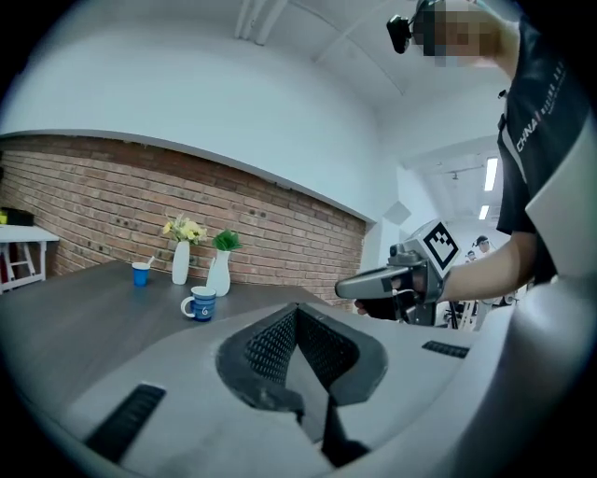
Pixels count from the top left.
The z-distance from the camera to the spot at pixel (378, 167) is 53.9 in.
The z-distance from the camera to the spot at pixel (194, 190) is 26.9 in.
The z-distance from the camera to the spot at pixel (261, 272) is 35.0 in.
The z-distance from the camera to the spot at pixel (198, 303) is 13.0 in.
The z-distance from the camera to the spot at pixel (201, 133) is 22.4 in.
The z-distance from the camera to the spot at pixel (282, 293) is 31.2 in.
